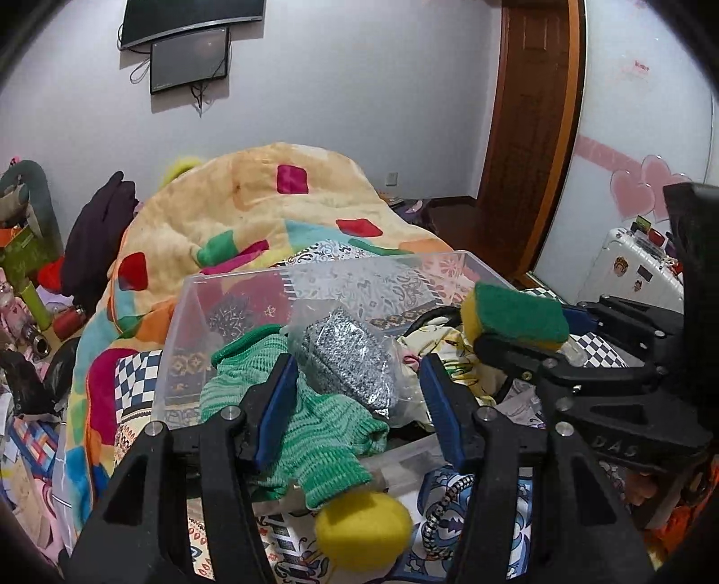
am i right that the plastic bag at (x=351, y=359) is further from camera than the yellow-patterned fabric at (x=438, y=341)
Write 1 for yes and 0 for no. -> 0
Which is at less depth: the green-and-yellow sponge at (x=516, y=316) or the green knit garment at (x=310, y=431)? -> The green-and-yellow sponge at (x=516, y=316) and the green knit garment at (x=310, y=431) differ in depth, and the closer of them is the green knit garment.
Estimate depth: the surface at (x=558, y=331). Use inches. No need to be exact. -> The surface at (x=558, y=331) sits 5 inches from the camera.
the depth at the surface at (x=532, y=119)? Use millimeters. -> The surface at (x=532, y=119) sits 1371 millimeters from the camera.
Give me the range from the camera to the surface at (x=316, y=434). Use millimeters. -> The range from the camera to the surface at (x=316, y=434) is 86 millimeters.
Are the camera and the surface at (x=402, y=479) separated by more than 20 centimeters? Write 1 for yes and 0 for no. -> 0
